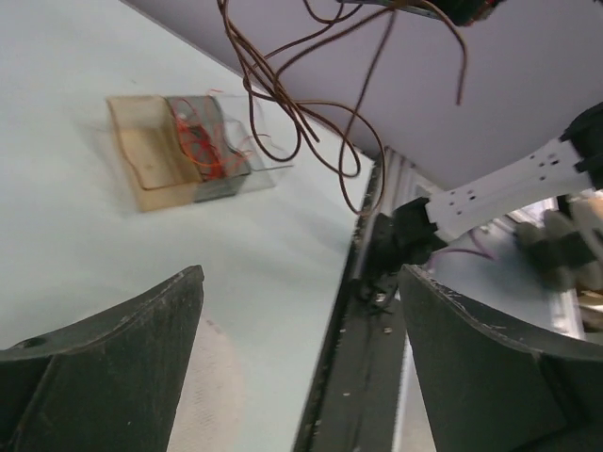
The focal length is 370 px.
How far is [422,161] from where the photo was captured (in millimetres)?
864

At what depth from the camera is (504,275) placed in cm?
83.1

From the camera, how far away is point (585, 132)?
1.414 feet

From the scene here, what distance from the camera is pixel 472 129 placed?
30.40 inches

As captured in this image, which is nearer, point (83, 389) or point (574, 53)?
point (83, 389)

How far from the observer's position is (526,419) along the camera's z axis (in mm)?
66

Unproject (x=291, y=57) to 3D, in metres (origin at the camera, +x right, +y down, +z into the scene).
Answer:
(-0.028, -0.358, 0.767)

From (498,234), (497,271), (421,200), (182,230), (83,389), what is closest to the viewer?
(83,389)

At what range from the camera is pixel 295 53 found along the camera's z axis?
29.88 inches

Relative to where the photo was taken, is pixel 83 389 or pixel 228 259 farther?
pixel 228 259

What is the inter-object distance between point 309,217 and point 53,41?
50.7cm

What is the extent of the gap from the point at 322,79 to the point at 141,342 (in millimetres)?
778

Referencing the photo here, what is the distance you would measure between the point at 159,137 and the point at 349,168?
0.37 m

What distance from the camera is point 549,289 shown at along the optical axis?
887mm

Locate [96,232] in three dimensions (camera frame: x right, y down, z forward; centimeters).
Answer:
(-27.1, 0.4, 47.5)

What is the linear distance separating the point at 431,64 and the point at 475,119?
150 millimetres

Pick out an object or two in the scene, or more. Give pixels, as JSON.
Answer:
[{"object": "wire", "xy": [273, 89]}]

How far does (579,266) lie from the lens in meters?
0.86
